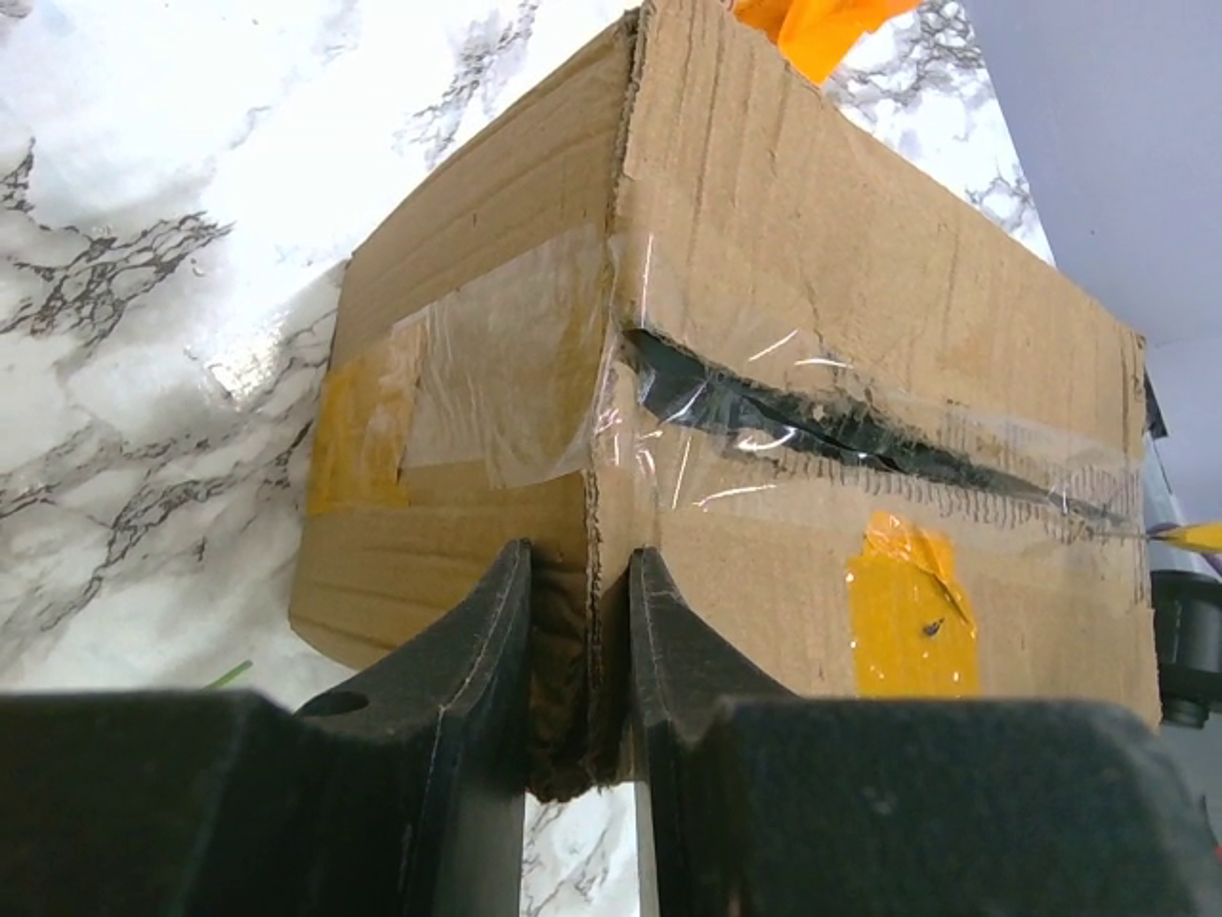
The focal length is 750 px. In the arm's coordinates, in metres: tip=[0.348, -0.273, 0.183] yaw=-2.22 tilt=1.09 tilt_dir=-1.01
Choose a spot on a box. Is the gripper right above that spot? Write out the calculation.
Box: pixel (676, 316)
Going straight down, the gripper lands at: (584, 561)
Offset right in the picture ≈ 0.009 m
Offset up in the picture ≈ 0.047 m
Picture right, in the arm's axes = (cos(yaw), sin(yaw)) = (cos(-2.22), sin(-2.22)) = (-0.605, -0.797)
Picture up, in the arm's axes = (-sin(yaw), cos(yaw)) = (0.797, -0.605)
Move = offset right × picture right + offset up × picture up = 0.009 × (-0.605, -0.797) + 0.047 × (0.797, -0.605) = (0.032, -0.036) m
New position = tip + move = (0.348, -0.273) + (0.032, -0.036) = (0.380, -0.309) m
Distance to move = √(0.032² + (-0.036)²) = 0.048 m
Lined up (within 0.02 m)? 0.048 ≥ 0.02, so no
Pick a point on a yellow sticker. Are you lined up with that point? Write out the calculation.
Yellow sticker: pixel (913, 625)
Going straight down, the gripper lands at: (584, 561)
Offset right in the picture ≈ 0.089 m
Offset up in the picture ≈ -0.016 m
Picture right, in the arm's axes = (cos(yaw), sin(yaw)) = (cos(-2.22), sin(-2.22)) = (-0.605, -0.797)
Picture up, in the arm's axes = (-sin(yaw), cos(yaw)) = (0.797, -0.605)
Move = offset right × picture right + offset up × picture up = 0.089 × (-0.605, -0.797) + (-0.016) × (0.797, -0.605) = (-0.067, -0.061) m
New position = tip + move = (0.348, -0.273) + (-0.067, -0.061) = (0.281, -0.334) m
Distance to move = √((-0.067)² + (-0.061)²) = 0.091 m
Lined up (within 0.02 m)? 0.091 ≥ 0.02, so no
